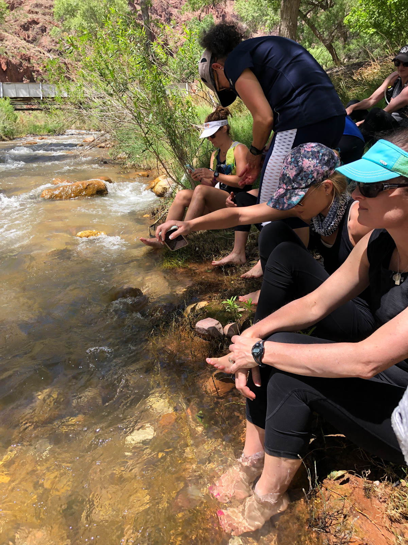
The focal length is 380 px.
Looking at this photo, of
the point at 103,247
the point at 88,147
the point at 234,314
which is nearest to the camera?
the point at 234,314

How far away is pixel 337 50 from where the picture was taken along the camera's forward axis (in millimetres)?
21984

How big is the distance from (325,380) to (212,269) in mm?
2379

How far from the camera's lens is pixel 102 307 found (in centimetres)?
323

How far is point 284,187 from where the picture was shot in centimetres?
194

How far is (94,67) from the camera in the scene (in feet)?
16.3

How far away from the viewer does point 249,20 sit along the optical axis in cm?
2788

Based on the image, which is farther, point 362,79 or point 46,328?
point 362,79

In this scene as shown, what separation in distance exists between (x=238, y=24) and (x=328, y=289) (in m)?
2.15

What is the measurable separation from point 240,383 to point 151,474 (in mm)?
633

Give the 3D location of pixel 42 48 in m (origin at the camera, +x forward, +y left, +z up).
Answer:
(38.47, 16.19, 22.38)

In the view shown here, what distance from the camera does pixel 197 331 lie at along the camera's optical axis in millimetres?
2623

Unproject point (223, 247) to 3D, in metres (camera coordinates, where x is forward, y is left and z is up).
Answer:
(4.00, -0.21, 0.26)

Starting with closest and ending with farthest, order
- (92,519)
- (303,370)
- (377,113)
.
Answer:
1. (303,370)
2. (92,519)
3. (377,113)

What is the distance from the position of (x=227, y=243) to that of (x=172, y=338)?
1.60 metres

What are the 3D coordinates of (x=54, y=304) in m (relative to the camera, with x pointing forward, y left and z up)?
(3.33, 1.30, -0.27)

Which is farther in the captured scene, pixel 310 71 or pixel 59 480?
pixel 310 71

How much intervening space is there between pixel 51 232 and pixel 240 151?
289 cm

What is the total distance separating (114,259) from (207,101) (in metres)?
3.55

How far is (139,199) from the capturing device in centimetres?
660

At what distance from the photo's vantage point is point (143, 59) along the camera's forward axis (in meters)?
4.38

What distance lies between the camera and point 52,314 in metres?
3.17

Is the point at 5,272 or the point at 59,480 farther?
the point at 5,272
